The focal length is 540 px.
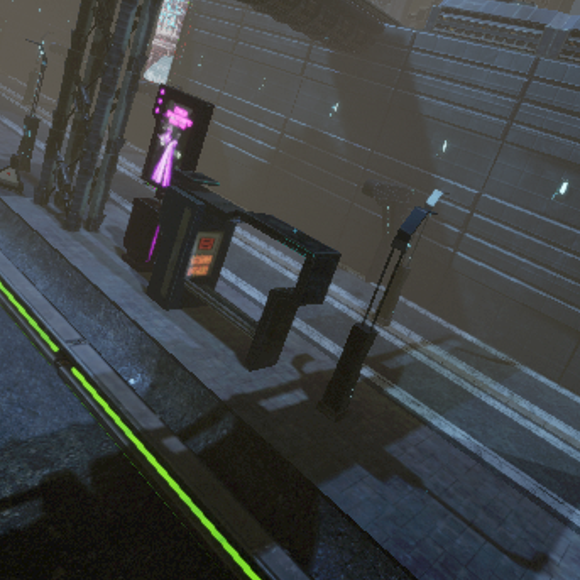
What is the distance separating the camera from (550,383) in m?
22.0

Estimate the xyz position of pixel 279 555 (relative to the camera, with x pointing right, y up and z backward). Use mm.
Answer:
(-173, -4575, -10054)

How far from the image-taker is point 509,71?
22.2 m

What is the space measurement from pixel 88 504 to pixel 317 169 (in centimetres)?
2162

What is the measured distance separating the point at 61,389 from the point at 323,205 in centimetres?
1840

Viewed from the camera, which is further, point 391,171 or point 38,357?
point 391,171

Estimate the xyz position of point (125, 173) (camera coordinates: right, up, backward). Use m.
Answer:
(-9.32, 6.74, -30.28)

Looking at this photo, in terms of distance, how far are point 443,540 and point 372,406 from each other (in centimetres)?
441

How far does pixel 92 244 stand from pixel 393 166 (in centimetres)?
1449

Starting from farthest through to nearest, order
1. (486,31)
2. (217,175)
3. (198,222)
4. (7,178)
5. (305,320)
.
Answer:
(217,175) > (486,31) > (7,178) > (305,320) > (198,222)

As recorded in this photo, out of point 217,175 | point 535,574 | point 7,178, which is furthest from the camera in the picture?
point 217,175

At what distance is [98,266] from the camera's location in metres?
17.6

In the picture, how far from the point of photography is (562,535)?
42.2 feet

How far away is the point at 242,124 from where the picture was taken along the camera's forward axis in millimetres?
31962

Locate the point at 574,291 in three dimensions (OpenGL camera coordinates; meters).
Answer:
(11.19, 0.03, -21.34)

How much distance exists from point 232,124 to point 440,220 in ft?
48.6

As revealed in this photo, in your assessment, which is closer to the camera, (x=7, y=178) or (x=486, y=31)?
(x=7, y=178)

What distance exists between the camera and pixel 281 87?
3018 centimetres

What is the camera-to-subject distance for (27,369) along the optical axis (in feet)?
44.2

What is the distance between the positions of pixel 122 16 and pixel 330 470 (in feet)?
49.6

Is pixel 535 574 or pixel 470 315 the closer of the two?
pixel 535 574

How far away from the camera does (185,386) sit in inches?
539

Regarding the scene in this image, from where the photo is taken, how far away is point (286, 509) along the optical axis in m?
11.5
